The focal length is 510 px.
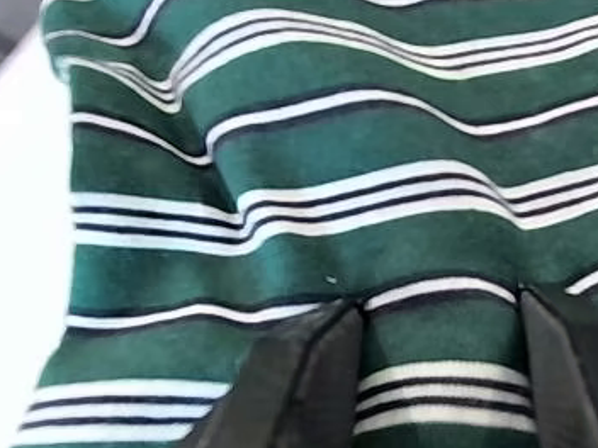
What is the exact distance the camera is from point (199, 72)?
0.448 ft

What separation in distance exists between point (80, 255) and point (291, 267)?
44 mm

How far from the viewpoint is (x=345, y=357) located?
3.30 inches

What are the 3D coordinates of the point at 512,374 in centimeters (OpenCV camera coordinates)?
(3.7, 2.6, 8.2)

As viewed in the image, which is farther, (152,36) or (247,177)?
(152,36)

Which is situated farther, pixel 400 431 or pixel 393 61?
pixel 393 61

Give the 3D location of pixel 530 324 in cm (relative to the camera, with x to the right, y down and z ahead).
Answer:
(3.9, 1.7, 8.1)

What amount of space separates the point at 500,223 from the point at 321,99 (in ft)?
0.157

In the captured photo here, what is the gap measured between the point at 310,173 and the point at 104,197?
0.044 m

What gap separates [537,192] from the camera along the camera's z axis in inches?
4.13

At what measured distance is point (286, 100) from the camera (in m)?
0.122

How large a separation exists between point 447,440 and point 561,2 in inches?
4.52

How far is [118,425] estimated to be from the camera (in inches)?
3.69

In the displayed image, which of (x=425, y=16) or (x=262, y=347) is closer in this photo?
(x=262, y=347)

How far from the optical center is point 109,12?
0.166 metres

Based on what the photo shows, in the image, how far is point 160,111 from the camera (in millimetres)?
135

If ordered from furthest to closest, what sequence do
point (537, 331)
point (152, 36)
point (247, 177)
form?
point (152, 36)
point (247, 177)
point (537, 331)

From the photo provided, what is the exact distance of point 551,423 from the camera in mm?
66

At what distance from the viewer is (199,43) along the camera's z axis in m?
0.152

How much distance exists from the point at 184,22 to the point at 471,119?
0.086m

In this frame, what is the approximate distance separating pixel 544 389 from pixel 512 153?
0.058 m

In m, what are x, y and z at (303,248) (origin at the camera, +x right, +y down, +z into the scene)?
(0.001, 0.005, 0.104)

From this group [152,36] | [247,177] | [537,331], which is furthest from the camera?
[152,36]
